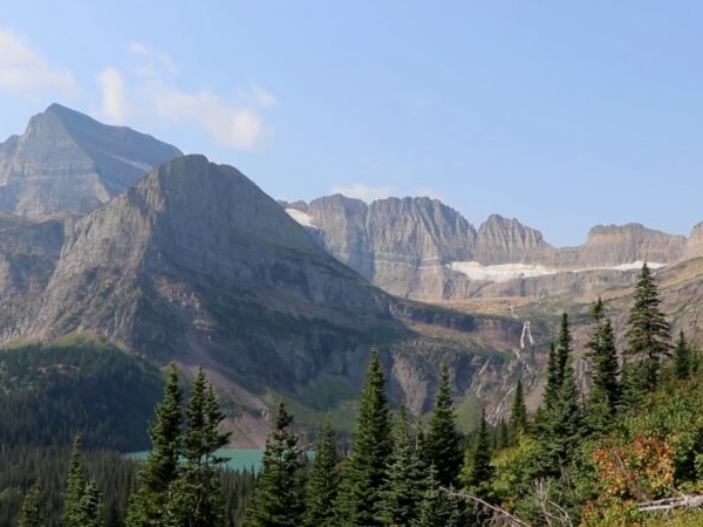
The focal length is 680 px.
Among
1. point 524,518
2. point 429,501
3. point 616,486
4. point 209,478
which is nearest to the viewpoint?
point 616,486

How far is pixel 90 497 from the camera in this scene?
66670 millimetres

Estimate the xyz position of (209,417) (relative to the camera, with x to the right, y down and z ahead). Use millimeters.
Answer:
(-11552, 12540, 56160)

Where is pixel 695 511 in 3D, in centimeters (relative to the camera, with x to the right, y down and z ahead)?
(966, 696, 1885)

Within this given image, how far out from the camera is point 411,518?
46248mm

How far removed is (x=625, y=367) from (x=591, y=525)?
53158 millimetres

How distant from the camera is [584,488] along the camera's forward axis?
3085cm

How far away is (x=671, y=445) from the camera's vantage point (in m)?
27.9

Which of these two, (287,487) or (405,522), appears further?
(287,487)

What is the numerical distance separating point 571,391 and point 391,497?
1459 cm

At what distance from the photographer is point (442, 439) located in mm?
51050

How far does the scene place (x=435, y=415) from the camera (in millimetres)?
51569

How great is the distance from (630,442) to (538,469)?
14381 millimetres

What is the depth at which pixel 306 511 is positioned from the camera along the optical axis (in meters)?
63.3

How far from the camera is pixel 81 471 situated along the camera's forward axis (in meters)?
75.7

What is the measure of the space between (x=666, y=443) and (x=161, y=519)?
1643 inches

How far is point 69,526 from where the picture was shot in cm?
7165

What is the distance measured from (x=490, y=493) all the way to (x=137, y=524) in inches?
1142

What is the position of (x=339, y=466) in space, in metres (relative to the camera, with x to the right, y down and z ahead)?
(-1.34, 22.63, 76.24)

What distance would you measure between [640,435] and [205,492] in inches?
1448

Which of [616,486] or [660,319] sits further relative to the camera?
[660,319]

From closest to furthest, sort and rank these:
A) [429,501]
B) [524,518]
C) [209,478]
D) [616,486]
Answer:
[616,486] < [524,518] < [429,501] < [209,478]

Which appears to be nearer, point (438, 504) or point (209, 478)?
point (438, 504)
